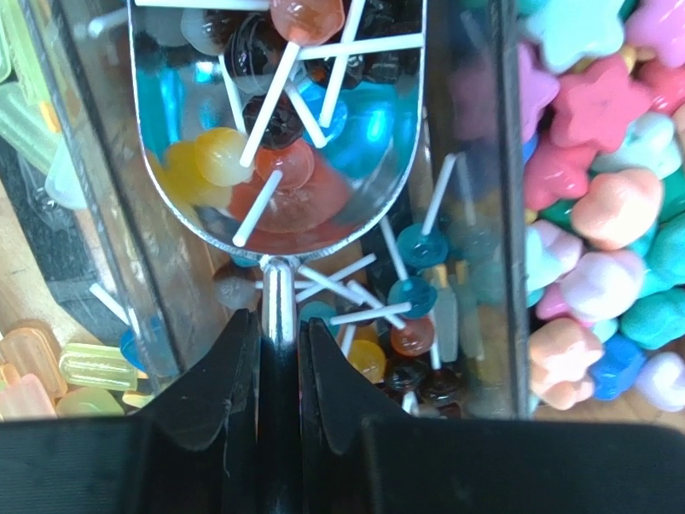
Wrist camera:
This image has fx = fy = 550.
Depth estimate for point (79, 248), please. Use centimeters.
Around 16.8 cm.

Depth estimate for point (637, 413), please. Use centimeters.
Around 21.1 cm.

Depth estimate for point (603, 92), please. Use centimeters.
Around 14.3 cm.

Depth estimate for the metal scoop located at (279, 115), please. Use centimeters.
Around 12.2 cm.

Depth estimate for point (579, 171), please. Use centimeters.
Around 15.5 cm.

